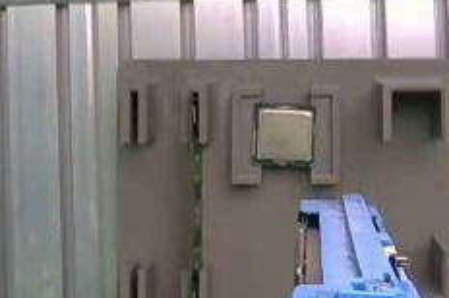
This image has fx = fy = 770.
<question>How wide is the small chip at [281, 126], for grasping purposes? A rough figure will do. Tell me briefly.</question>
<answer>3 cm, roughly.</answer>
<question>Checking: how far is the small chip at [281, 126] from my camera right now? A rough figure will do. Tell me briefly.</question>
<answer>The camera is 46 cm from the small chip at [281, 126].</answer>
